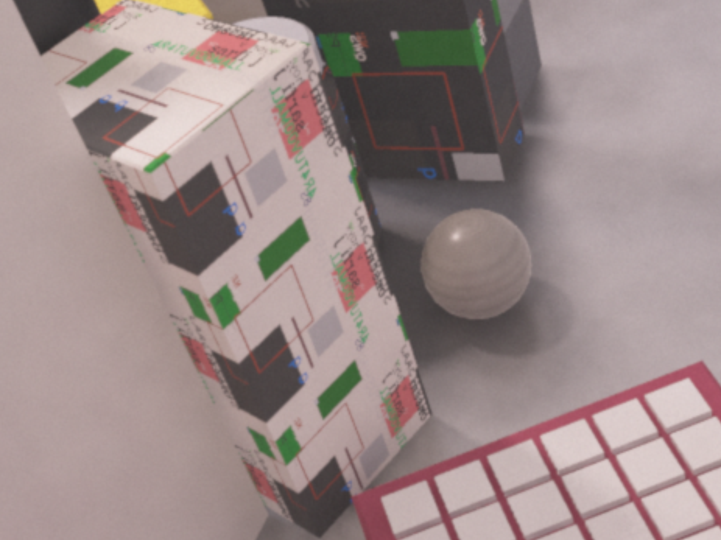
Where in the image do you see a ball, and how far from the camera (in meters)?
(475, 263), 0.447 meters

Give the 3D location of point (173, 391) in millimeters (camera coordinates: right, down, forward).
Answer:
(-58, 37, 371)

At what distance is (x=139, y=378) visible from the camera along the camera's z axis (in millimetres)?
355

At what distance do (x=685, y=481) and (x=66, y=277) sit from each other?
19.8cm

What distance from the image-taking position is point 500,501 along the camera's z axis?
391 millimetres

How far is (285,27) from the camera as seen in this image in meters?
0.47

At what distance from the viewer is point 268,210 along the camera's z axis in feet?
1.15

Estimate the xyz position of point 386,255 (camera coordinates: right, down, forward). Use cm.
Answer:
(1.1, -0.6, 52.0)

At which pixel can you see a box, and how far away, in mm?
[251, 243], 348 mm

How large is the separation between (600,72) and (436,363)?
0.20 meters

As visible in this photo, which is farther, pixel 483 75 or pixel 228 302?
pixel 483 75

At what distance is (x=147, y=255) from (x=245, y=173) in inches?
1.59

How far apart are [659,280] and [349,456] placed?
14.4 cm

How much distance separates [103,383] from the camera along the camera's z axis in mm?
341

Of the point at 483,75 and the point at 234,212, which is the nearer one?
the point at 234,212

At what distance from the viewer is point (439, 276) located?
454 mm

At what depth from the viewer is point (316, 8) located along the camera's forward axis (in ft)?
1.66

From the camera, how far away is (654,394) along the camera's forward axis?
0.40 meters
